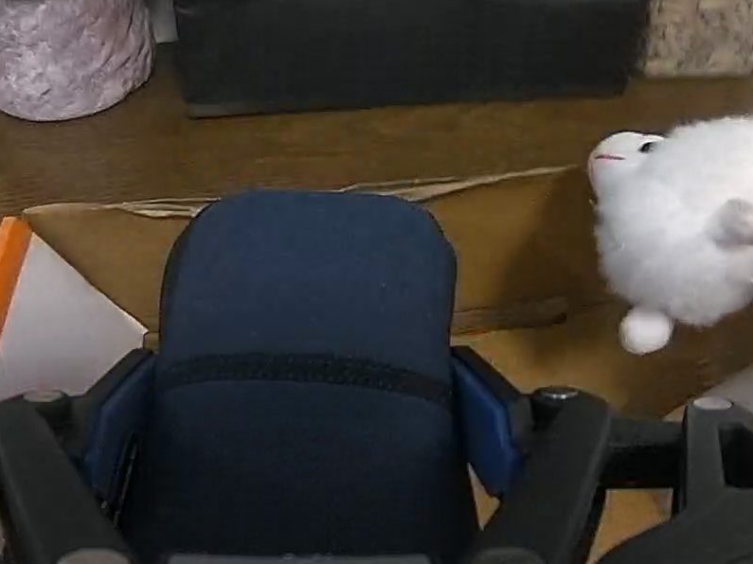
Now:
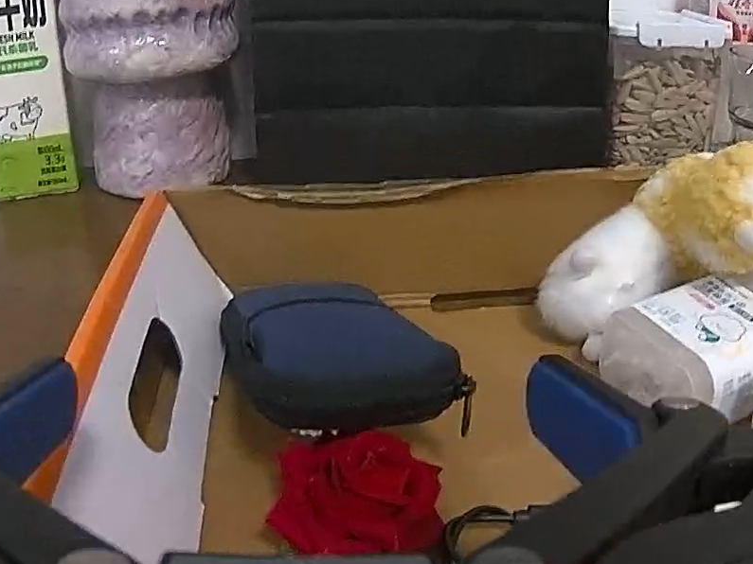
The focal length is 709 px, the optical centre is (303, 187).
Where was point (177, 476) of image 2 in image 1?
out of view
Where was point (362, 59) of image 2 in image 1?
out of view
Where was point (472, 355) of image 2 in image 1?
hidden
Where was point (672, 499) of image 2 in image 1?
on the gripper
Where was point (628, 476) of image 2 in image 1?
on the gripper
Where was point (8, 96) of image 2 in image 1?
out of view
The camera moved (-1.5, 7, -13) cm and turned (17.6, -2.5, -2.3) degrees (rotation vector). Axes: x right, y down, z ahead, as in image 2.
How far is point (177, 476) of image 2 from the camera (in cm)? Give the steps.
In image 1: out of view, so can't triangulate
Depth ≈ 22.4 cm
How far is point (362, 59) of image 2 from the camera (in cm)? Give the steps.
In image 1: out of view, so can't triangulate
Depth ≈ 48.8 cm
